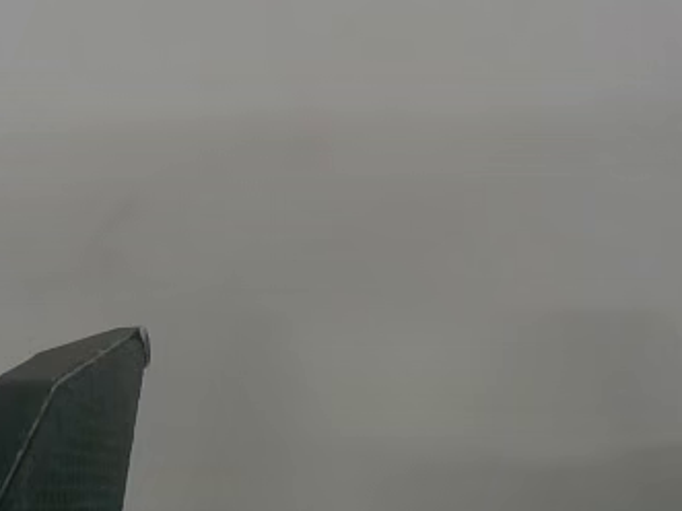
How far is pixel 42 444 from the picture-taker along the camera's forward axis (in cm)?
6.7

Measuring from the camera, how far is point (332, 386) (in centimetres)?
11.8

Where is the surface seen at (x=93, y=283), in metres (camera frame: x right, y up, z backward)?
(-0.042, -0.005, -0.137)

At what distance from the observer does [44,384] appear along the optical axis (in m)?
0.071

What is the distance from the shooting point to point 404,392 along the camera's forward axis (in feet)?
0.389

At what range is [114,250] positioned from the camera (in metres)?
0.140

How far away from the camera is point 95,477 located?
0.081 meters

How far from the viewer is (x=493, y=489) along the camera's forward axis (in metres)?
0.109

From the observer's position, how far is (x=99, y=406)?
0.272 ft

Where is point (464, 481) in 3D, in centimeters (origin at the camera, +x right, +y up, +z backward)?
(1.7, -3.1, -11.0)

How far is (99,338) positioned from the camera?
3.57 inches
